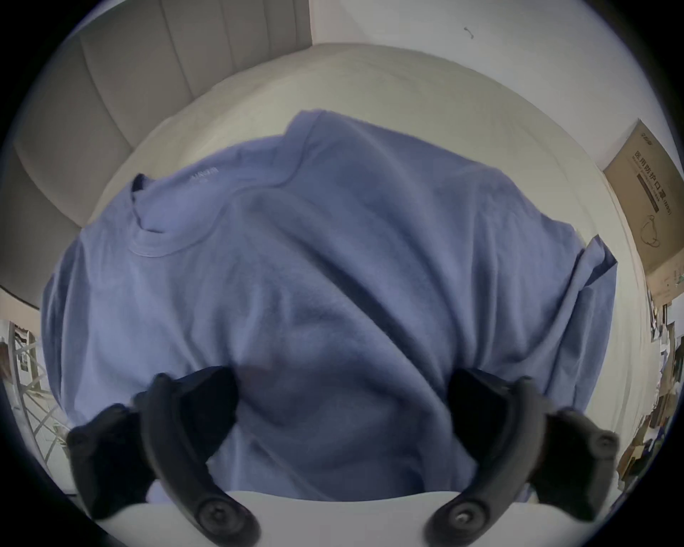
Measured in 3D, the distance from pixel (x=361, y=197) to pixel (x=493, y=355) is 0.102 meters.
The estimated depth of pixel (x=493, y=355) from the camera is 0.077 meters.
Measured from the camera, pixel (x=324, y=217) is 0.089 meters away.
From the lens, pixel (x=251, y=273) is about 0.086 meters away.
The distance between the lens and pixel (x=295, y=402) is 0.073 meters.
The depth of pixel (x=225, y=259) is 0.089 meters.
